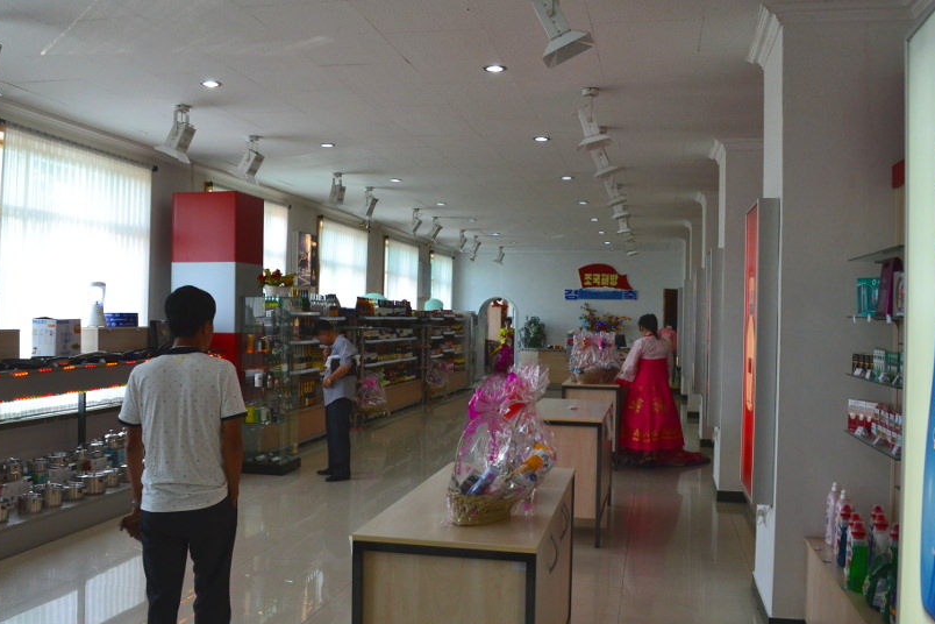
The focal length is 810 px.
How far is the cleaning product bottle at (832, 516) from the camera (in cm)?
407.8
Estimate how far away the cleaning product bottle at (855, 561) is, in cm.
353.3
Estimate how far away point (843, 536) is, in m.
3.83
